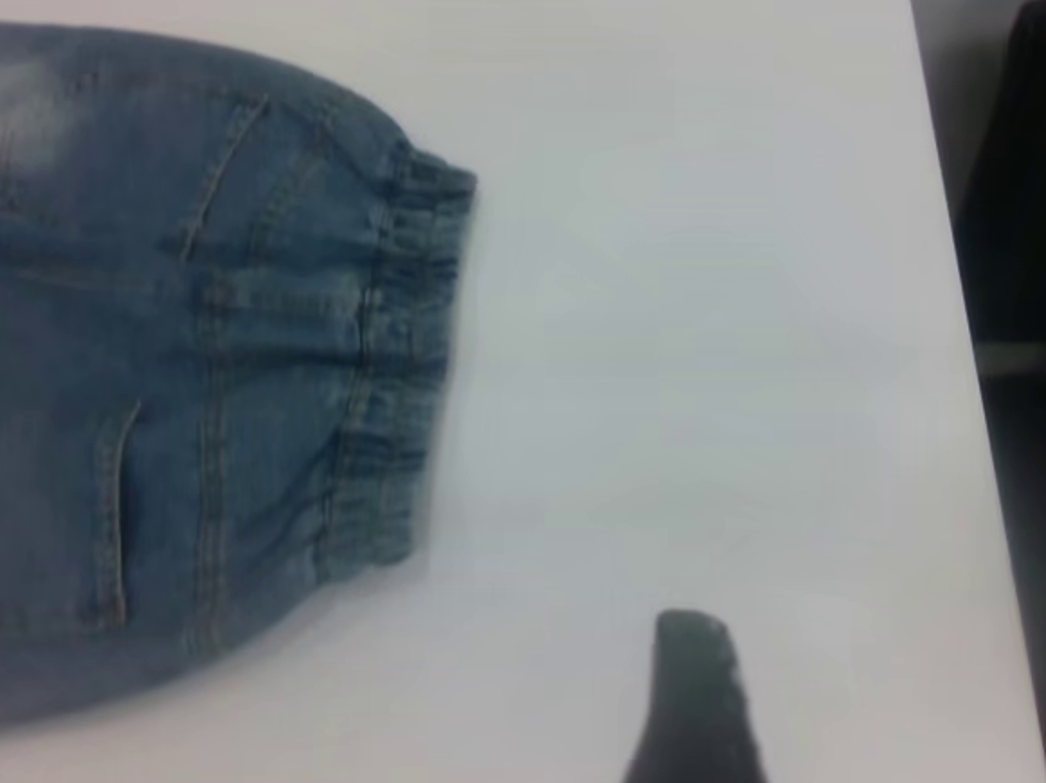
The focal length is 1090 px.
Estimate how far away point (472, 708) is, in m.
0.461
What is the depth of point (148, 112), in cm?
59.6
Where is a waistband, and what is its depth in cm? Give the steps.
Pixel: (391, 368)
Edges: (356, 361), (443, 376)
Size in pixels = sqrt((443 - 356)^2 + (376 - 361)^2) = 88 px
Physical size: about 4.2 cm
Depth = focal length * physical size / size in pixels = 1090 * 4.2 / 88 = 52.0 cm
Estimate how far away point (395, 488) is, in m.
0.494
